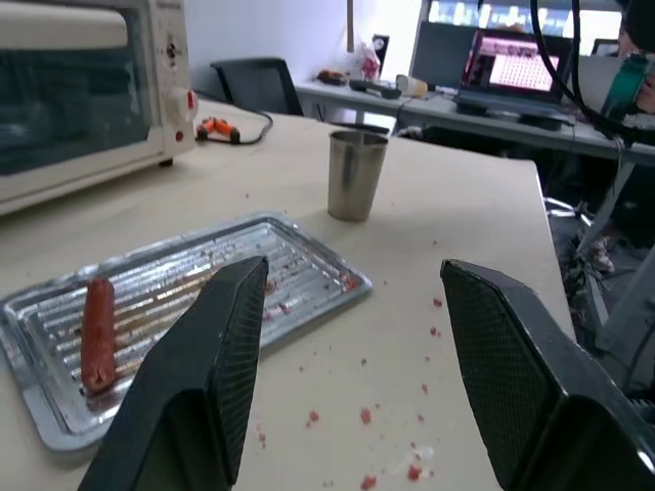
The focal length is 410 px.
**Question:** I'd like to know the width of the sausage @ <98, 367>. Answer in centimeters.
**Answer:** I'd estimate 1.8 cm.

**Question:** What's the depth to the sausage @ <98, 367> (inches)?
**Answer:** Close to 8.8 in.

